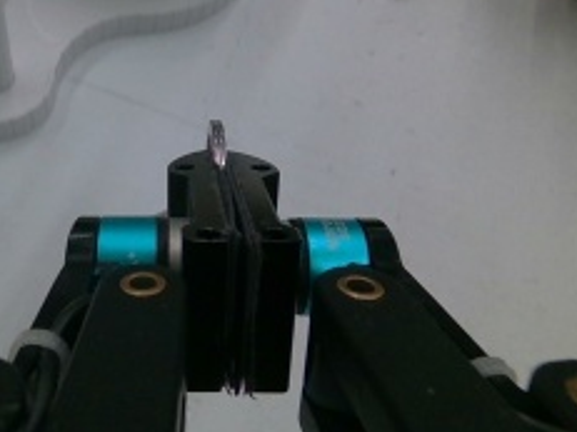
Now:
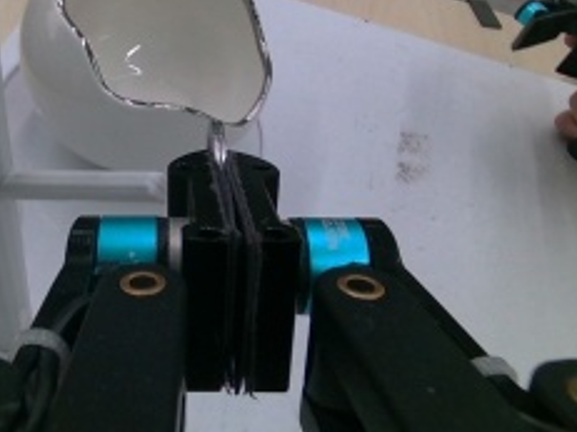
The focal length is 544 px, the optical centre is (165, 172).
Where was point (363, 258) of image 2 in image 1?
on the gripper
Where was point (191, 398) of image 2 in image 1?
[157, 152]
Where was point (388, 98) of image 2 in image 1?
out of view
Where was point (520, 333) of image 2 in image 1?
[488, 136]
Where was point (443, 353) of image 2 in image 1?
on the gripper
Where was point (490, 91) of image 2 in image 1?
out of view
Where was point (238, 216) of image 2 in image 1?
on the gripper
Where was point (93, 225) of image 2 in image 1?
on the gripper
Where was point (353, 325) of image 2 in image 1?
on the gripper
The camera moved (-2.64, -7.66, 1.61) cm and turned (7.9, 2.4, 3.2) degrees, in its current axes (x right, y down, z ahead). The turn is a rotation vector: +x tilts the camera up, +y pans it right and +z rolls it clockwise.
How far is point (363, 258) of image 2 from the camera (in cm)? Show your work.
In image 1: it moves with the camera, so can't triangulate
Depth by eye ≈ 8.3 cm
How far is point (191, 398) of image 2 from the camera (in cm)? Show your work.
In image 1: (157, 152)
Lens distortion: small
With the camera's turn undone = (157, 152) rotated by (-7.9, -2.4, -3.2) degrees = (135, 228)
Parallax in y = 228 - 398 = -170 px
Pixels from centre = 228 - 172 = 56 px
Depth = (focal length · move down - pixels from centre · move ahead) / parallax = (544 · (-7.66) - 56 · 1.61) / (-170) = (-4167.04 - 90.16) / (-170) = -4257.2 / (-170) = 25.0 cm
